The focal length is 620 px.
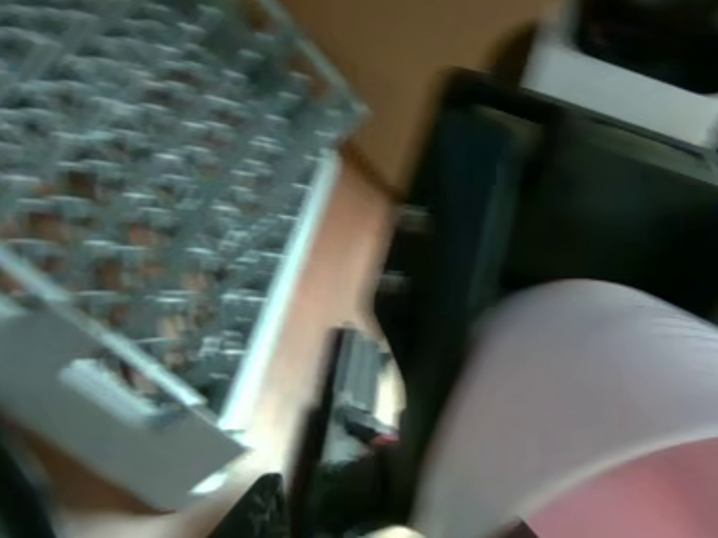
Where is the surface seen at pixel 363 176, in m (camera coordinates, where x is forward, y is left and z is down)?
(0.884, -0.007, -0.131)

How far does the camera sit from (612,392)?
0.07 meters

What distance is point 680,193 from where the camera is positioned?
153mm

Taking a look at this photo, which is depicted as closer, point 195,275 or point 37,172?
point 37,172

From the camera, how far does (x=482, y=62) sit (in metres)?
0.75

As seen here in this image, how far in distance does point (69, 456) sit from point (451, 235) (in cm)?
35.3

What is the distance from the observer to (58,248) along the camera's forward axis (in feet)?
1.43

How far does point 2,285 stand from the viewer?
1.065 ft

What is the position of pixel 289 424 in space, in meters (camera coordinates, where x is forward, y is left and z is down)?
(0.548, 0.062, 0.138)

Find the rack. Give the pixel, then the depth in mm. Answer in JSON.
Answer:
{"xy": [52, 191], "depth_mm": 452}

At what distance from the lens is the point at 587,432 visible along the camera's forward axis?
0.226 ft

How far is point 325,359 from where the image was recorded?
24.75 inches

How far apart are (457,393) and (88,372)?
11.67 inches

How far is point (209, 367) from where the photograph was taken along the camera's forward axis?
18.86 inches

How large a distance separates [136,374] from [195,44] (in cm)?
41.3

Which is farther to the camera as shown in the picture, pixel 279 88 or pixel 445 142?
pixel 279 88

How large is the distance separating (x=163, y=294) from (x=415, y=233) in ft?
1.25

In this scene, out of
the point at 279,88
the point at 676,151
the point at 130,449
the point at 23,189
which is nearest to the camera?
the point at 676,151
